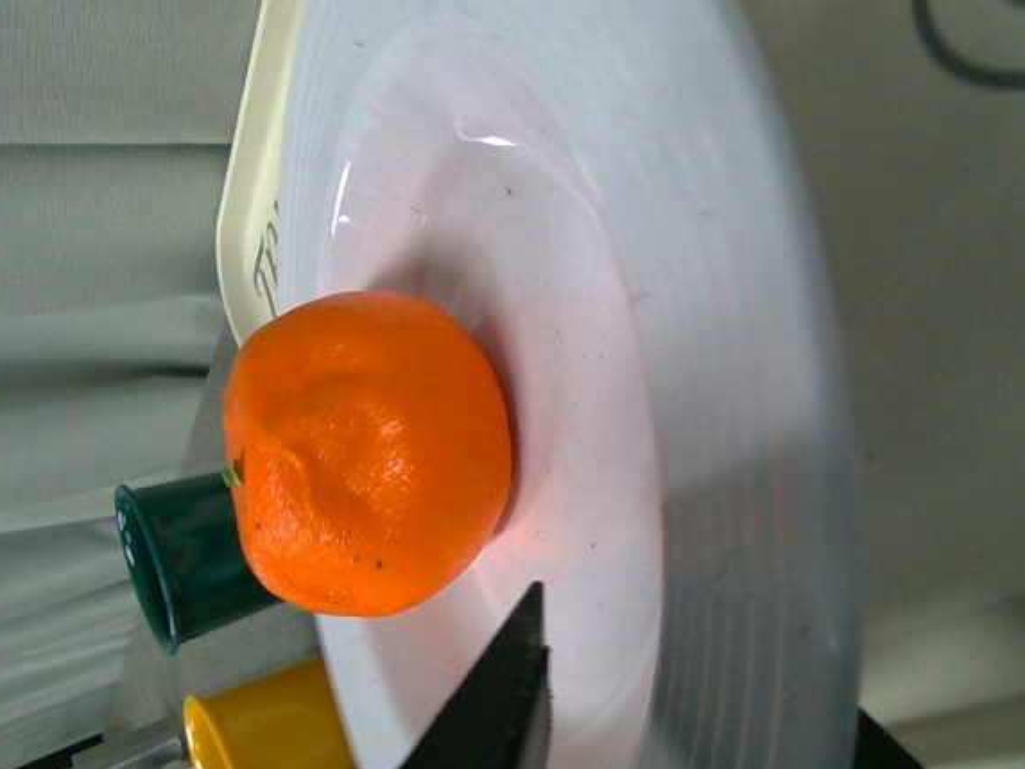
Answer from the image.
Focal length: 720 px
What's the spatial distance between the orange at [368, 429] and the plate at [687, 680], in inches?
roughly 3.3 inches

Width across the orange, please. I need it in inches.
I'd estimate 2.3 inches.

